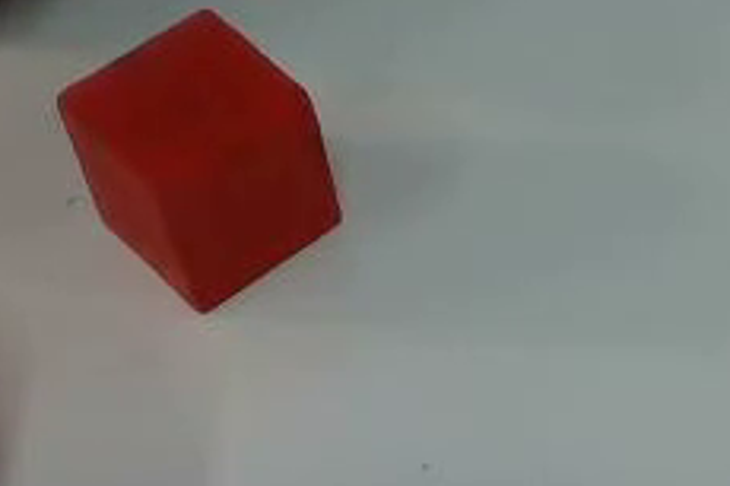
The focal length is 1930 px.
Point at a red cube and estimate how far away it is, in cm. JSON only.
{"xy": [198, 138], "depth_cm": 48.5}
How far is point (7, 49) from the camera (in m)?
0.581
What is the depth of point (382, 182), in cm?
53.6
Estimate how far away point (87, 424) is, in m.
0.487
